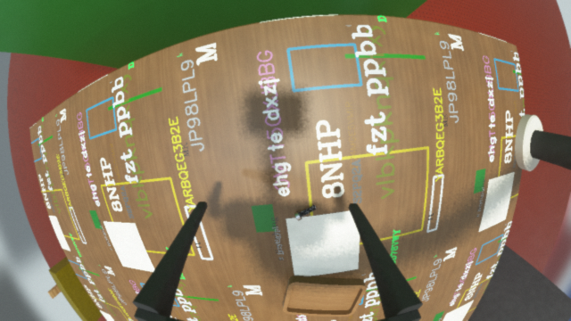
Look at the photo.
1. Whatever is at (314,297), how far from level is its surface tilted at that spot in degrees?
0
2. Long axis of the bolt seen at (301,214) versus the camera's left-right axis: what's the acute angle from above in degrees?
31
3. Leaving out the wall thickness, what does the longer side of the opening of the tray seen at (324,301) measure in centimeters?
9.0
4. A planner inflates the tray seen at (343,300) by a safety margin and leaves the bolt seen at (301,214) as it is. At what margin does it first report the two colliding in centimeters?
8.1
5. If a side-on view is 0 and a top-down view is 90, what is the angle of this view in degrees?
78
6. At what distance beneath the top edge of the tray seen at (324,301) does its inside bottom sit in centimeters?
0.8
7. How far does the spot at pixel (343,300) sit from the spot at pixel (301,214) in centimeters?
15.1
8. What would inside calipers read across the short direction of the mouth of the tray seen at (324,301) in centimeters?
5.6
